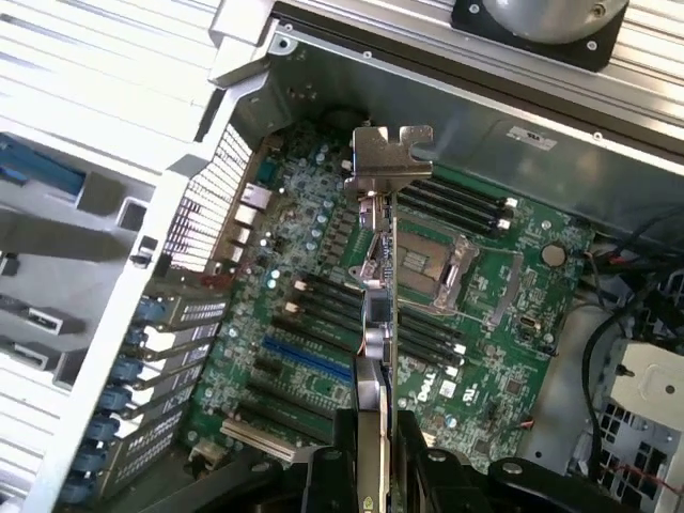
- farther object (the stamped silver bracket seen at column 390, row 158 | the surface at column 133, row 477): The surface at column 133, row 477.
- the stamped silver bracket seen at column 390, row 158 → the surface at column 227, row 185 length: 22.6 centimetres.
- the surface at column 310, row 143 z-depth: 39.4 centimetres.
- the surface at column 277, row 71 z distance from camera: 26.9 centimetres.
